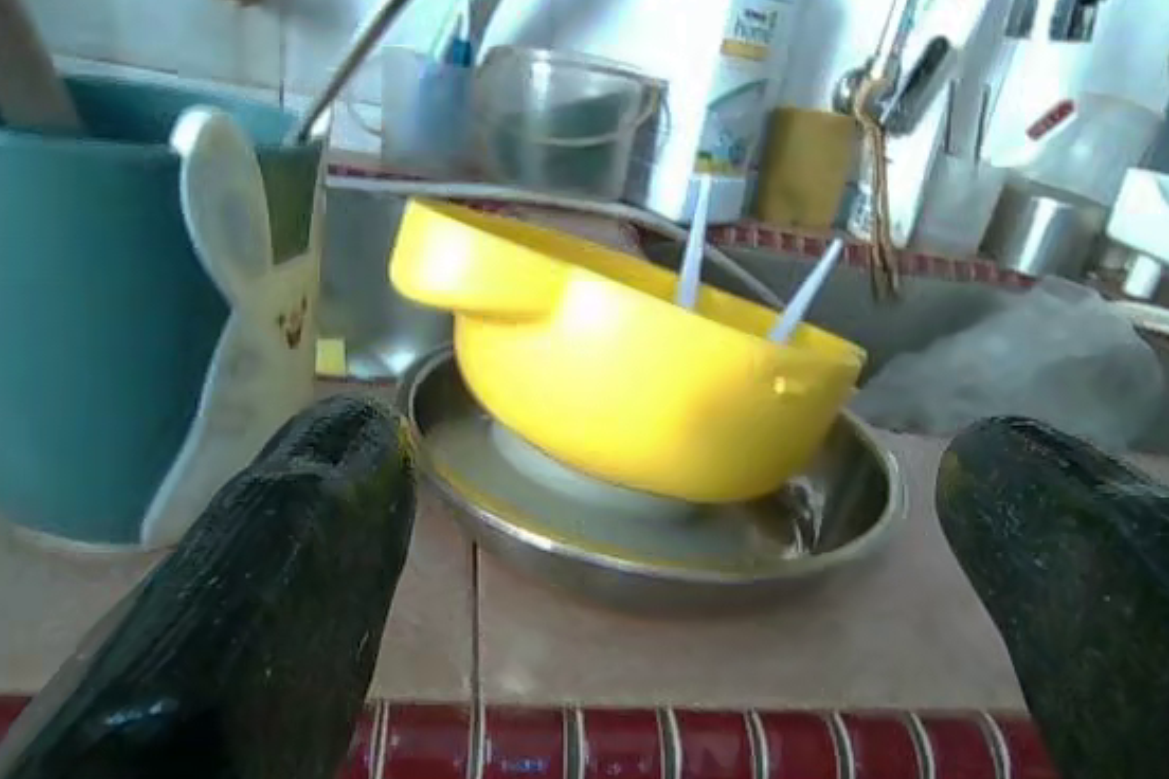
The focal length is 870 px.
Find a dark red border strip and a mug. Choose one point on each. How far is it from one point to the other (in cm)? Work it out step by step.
Dark red border strip: pixel (579, 754), depth ≈ 16.6 cm
Mug: pixel (83, 310), depth ≈ 16.3 cm
Offset in the image plane ≈ 12.7 cm
Depth offset = 16.6 - 16.3 = 0.3 cm
Distance = √(offset in the image plane² + depth offset²) = √(12.7² + 0.3²) = 12.7 cm
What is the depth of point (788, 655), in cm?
19.7
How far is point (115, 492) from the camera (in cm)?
18.4
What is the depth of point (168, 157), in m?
0.157
